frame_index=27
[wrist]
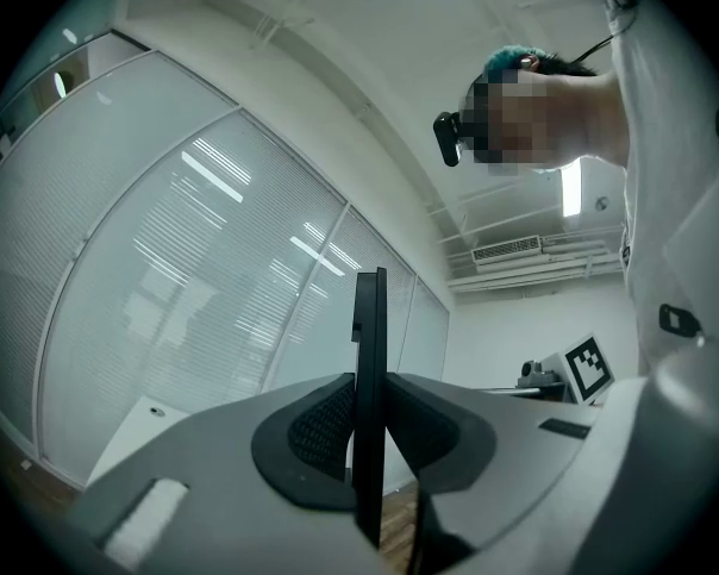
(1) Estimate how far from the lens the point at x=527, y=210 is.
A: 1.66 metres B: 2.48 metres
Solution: A
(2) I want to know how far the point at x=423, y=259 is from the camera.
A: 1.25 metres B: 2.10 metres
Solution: B
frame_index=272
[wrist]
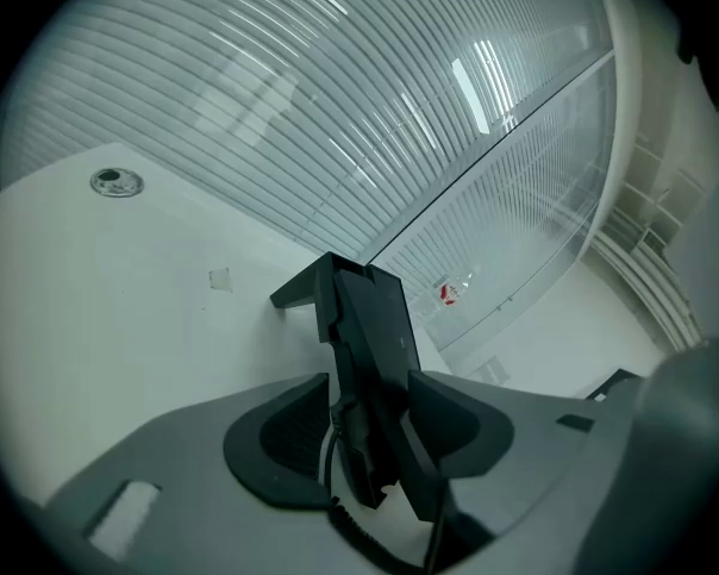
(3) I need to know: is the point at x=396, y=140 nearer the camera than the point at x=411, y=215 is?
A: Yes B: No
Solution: A
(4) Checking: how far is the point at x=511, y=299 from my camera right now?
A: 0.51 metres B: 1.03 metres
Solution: B
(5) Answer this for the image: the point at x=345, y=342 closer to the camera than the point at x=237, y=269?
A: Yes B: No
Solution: A
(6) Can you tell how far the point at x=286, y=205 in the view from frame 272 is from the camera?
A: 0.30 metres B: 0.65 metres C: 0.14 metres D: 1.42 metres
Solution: A
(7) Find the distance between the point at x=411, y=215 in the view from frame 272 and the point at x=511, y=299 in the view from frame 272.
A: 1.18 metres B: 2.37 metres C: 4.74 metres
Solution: A
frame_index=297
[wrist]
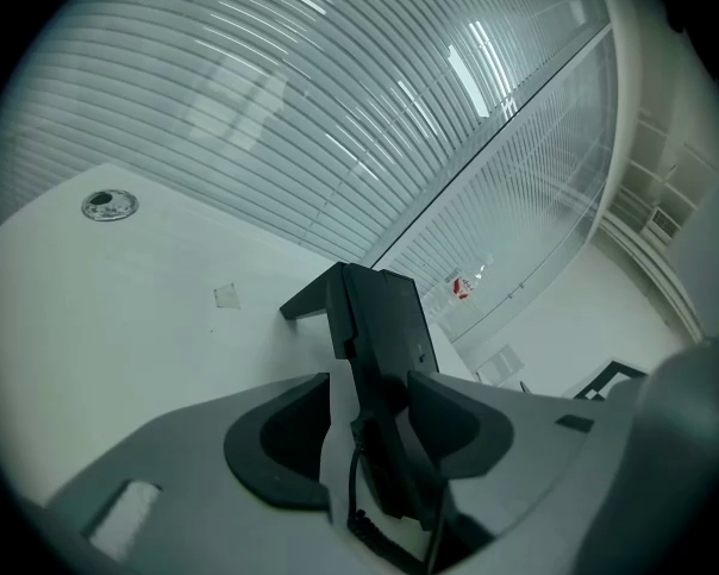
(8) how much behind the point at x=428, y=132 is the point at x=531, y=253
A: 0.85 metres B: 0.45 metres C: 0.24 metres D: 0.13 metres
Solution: B
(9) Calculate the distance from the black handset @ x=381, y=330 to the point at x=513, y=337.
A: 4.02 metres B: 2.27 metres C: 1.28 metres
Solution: B
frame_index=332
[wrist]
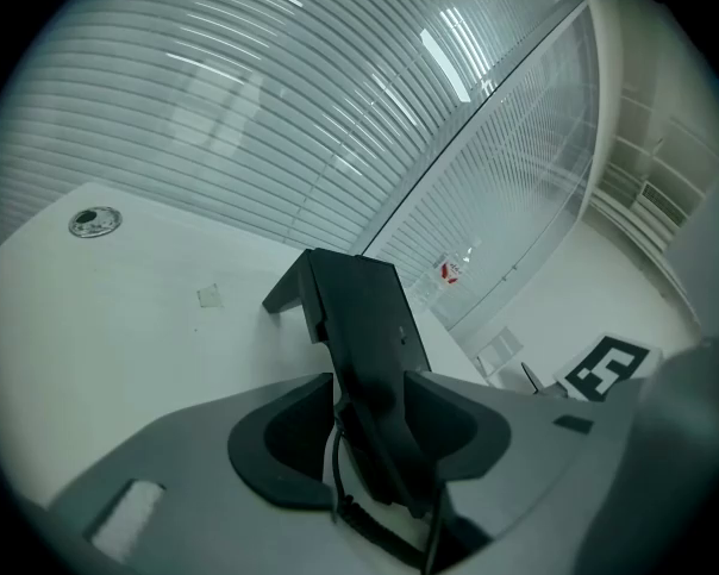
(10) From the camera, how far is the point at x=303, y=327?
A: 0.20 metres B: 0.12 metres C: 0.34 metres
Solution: A
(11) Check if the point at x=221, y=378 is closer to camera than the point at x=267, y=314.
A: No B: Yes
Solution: B
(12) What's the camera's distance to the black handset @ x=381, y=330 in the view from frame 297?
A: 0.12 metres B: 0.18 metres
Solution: A
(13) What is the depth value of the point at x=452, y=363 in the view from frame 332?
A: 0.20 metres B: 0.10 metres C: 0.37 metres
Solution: C
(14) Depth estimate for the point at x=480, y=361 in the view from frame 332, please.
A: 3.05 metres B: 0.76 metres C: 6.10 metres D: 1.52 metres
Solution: D
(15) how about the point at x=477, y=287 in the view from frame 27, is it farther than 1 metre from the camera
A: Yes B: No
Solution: A
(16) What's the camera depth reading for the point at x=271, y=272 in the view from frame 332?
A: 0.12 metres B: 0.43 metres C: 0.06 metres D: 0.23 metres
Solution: D
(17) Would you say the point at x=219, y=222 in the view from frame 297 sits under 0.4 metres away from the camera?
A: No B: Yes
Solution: B
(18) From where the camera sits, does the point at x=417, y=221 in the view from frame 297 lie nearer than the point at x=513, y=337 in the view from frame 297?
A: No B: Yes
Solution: B
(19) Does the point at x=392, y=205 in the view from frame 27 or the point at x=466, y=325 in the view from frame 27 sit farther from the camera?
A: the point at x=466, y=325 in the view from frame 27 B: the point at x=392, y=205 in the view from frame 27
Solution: A
